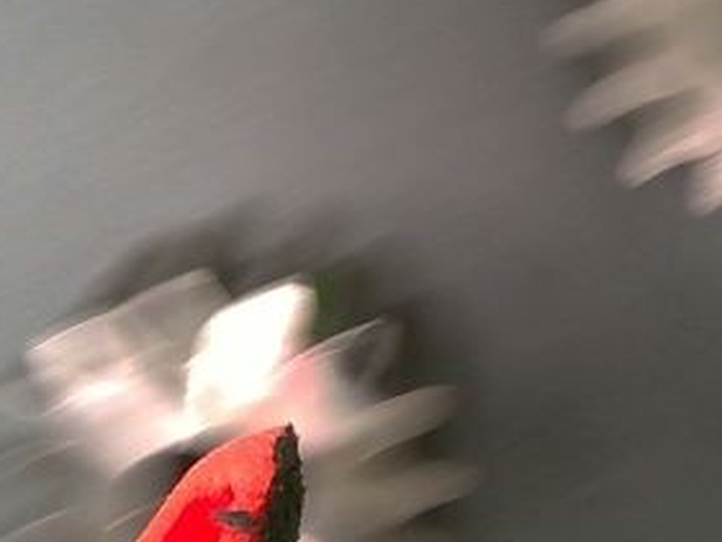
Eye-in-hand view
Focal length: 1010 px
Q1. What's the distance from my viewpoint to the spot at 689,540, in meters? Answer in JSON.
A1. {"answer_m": 0.147}

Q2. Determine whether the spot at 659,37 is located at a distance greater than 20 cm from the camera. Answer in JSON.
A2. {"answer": false}

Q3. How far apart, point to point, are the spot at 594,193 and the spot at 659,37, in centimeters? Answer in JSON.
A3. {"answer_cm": 2.2}

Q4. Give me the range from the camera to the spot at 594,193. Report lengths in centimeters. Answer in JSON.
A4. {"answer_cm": 12.9}

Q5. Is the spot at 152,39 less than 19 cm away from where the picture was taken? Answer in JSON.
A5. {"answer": true}

